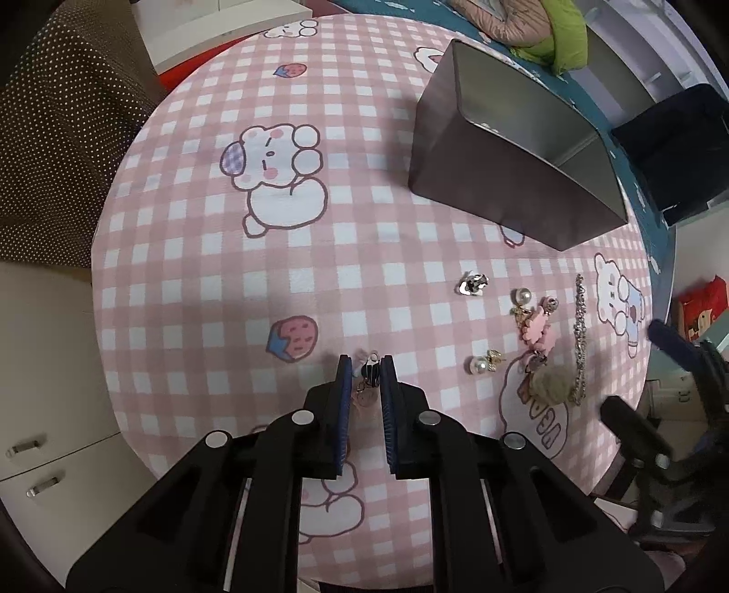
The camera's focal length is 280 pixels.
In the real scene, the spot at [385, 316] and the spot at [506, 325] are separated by eight centimetres, point to point.
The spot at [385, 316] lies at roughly fourteen centimetres from the camera.
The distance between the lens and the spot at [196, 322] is twelve centimetres.
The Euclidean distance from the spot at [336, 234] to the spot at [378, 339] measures six centimetres.
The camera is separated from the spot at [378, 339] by fourteen centimetres.
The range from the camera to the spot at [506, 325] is sixteen centimetres.
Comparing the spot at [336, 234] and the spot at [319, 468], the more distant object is the spot at [336, 234].
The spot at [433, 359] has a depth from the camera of fourteen centimetres.
